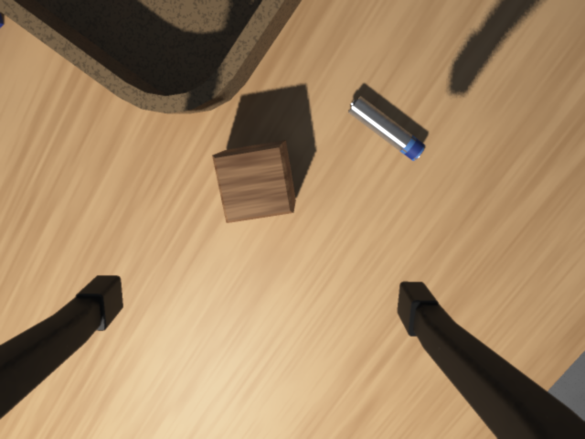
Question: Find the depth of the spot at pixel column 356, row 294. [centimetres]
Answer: about 25.5 centimetres

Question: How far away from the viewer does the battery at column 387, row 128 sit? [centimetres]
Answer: about 22.1 centimetres

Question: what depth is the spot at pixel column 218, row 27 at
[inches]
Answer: about 8.7 inches

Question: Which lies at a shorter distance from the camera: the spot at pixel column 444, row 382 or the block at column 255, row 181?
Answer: the block at column 255, row 181

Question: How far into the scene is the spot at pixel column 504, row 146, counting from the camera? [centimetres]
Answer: about 23.1 centimetres

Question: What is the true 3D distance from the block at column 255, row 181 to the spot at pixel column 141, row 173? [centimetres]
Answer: about 7.8 centimetres

